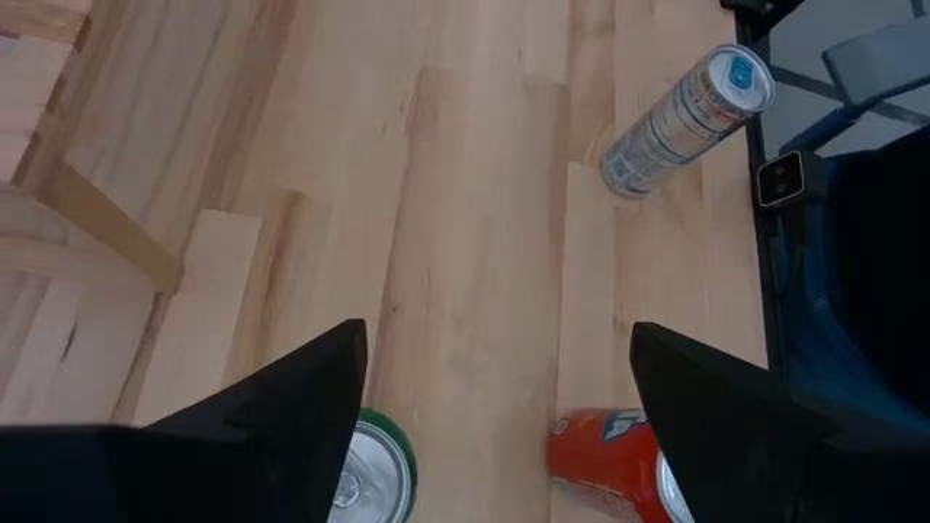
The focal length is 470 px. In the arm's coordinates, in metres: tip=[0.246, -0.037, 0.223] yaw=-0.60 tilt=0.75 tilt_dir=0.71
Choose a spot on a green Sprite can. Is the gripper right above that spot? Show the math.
Green Sprite can: at (375, 491)
Going straight down, the gripper lands at: (404, 415)
Error right in the picture ~ -0.023 m
Error up in the picture ~ -0.039 m
Picture right, in the arm's axes = (cos(yaw), sin(yaw)) = (cos(-0.60), sin(-0.60)) = (0.825, -0.565)
Picture up, in the arm's axes = (-sin(yaw), cos(yaw)) = (0.565, 0.825)
Move = error right * picture right + error up * picture up = -0.023 * (0.825, -0.565) + (-0.039) * (0.565, 0.825) = (-0.041, -0.019) m
Target = tip + move = (0.246, -0.037) + (-0.041, -0.019) = (0.205, -0.056) m
Distance to move = sqrt((-0.041)**2 + (-0.019)**2) = 0.045 m
Lined up (within 0.02 m)? 0.045 >= 0.02, so no
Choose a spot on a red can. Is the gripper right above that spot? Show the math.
Red can: at (608, 464)
Going straight down, the gripper lands at: (404, 415)
Error right in the picture ~ 0.105 m
Error up in the picture ~ -0.029 m
Picture right, in the arm's axes = (cos(yaw), sin(yaw)) = (cos(-0.60), sin(-0.60)) = (0.825, -0.565)
Picture up, in the arm's axes = (-sin(yaw), cos(yaw)) = (0.565, 0.825)
Move = error right * picture right + error up * picture up = 0.105 * (0.825, -0.565) + (-0.029) * (0.565, 0.825) = (0.070, -0.083) m
Target = tip + move = (0.246, -0.037) + (0.070, -0.083) = (0.316, -0.120) m
Distance to move = sqrt(0.070**2 + (-0.083)**2) = 0.109 m
Lined up (within 0.02 m)? 0.109 >= 0.02, so no
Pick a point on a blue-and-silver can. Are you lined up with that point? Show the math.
Blue-and-silver can: at (724, 92)
Going straight down, the gripper lands at: (404, 415)
Error right in the picture ~ 0.176 m
Error up in the picture ~ 0.189 m
Picture right, in the arm's axes = (cos(yaw), sin(yaw)) = (cos(-0.60), sin(-0.60)) = (0.825, -0.565)
Picture up, in the arm's axes = (-sin(yaw), cos(yaw)) = (0.565, 0.825)
Move = error right * picture right + error up * picture up = 0.176 * (0.825, -0.565) + 0.189 * (0.565, 0.825) = (0.252, 0.056) m
Target = tip + move = (0.246, -0.037) + (0.252, 0.056) = (0.498, 0.019) m
Distance to move = sqrt(0.252**2 + 0.056**2) = 0.258 m
Lined up (within 0.02 m)? 0.258 >= 0.02, so no
